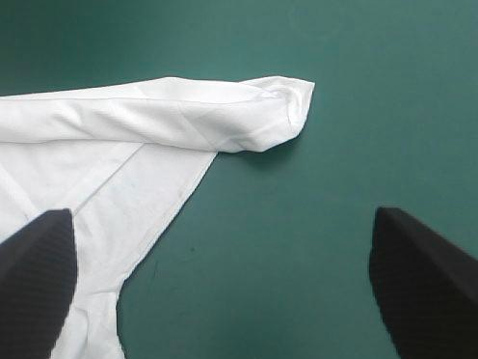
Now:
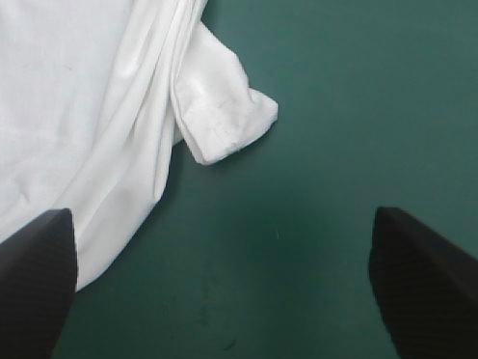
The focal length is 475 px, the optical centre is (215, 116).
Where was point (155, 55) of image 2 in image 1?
[166, 213]
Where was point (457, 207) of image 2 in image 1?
[380, 337]
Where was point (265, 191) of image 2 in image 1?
[243, 320]
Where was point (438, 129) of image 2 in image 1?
[365, 276]
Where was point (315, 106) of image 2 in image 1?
[279, 255]
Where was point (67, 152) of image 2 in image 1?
[96, 286]
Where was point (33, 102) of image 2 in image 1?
hidden
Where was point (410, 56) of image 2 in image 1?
[344, 221]
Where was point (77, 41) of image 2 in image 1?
[109, 200]
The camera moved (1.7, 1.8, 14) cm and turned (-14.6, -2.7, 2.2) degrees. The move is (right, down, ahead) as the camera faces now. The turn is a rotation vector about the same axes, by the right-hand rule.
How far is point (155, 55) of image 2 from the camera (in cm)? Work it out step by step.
Same point in image 1: (166, 213)
Lens distortion: small
With the camera's turn undone = (166, 213) rotated by (14.6, 2.7, -2.2) degrees = (191, 92)
Shift in y = 92 − 55 = 37 px
Pixels from centre = 92 − 116 = -24 px
Depth = (focal length × move down − pixels from centre × move ahead) / shift = (475 × 1.8 − (-24) × 14) / 37 = (855 − (-336)) / 37 = 1191 / 37 = 32.2 cm
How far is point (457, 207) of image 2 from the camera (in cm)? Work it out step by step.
Same point in image 1: (380, 337)
Lens distortion: small
With the camera's turn undone = (380, 337) rotated by (14.6, 2.7, -2.2) degrees = (397, 199)
Shift in x = 397 − 457 = -60 px
Pixels from centre = 397 − 215 = 182 px
Depth = (focal length × move right − pixels from centre × move ahead) / shift = (475 × 1.7 − 182 × 14) / (-60) = (807.5 − 2548) / (-60) = -1740.5 / (-60) = 29.0 cm
